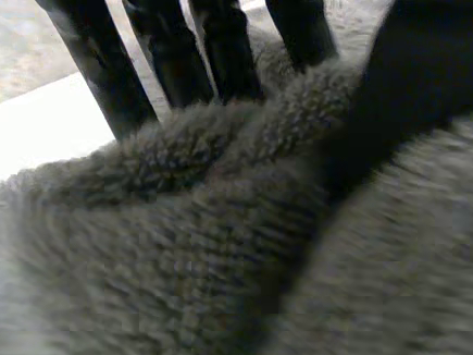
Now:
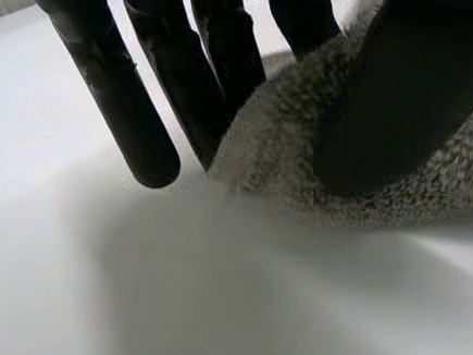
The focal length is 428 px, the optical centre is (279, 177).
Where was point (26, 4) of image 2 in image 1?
hidden
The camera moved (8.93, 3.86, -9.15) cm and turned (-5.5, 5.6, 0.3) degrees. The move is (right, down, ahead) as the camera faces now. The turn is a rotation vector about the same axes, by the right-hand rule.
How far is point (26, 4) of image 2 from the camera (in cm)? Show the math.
Match in image 1: hidden, so can't triangulate
Estimated depth ≈ 61.4 cm
